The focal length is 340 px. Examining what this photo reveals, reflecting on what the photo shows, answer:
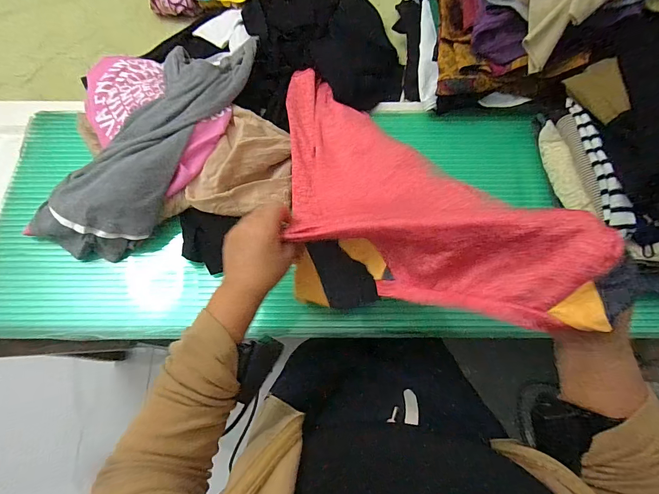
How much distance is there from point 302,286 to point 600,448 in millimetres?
337

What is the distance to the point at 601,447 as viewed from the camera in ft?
0.971

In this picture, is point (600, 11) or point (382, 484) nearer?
point (382, 484)

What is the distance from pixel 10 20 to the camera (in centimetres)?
78.9

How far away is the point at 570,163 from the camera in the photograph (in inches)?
21.08

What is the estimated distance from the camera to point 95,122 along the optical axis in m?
0.582

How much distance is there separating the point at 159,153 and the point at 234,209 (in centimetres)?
13.4

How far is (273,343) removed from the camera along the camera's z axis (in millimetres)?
393

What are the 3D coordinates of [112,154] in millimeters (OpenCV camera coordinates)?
(-325, -138, 516)

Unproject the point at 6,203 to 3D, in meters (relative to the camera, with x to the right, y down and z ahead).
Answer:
(-0.546, -0.074, 0.583)

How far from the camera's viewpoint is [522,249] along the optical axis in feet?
0.996

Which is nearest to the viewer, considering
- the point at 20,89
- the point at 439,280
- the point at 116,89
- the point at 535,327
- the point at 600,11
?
the point at 535,327

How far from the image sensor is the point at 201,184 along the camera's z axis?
52.8cm

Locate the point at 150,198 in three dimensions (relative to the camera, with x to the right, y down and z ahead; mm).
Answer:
(-271, -73, 521)

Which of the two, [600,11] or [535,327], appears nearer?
[535,327]

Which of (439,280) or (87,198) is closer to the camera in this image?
(439,280)

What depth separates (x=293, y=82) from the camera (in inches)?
24.85

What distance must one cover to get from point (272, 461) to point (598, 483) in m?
0.283

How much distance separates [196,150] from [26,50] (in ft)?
1.961

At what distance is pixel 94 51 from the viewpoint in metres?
0.773

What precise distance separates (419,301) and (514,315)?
9.2 cm

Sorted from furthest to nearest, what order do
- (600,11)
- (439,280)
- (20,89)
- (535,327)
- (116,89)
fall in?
(20,89) > (116,89) > (600,11) > (439,280) > (535,327)

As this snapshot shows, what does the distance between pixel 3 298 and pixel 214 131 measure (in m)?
0.411
